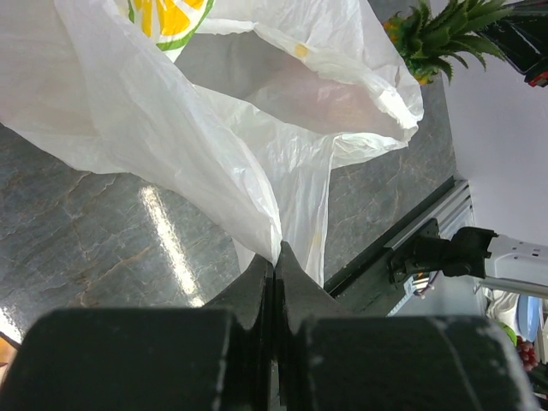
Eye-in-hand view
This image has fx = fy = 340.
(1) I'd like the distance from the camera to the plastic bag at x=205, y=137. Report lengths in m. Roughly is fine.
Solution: 0.12 meters.
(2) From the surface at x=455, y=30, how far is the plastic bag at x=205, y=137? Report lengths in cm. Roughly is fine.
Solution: 35 centimeters.
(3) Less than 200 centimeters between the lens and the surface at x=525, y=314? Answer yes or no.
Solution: Yes.
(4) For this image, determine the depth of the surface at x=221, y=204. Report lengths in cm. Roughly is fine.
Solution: 13 centimeters.
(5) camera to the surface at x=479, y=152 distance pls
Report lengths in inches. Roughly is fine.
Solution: 32 inches.
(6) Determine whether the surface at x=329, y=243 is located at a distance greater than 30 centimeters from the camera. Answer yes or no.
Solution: Yes.
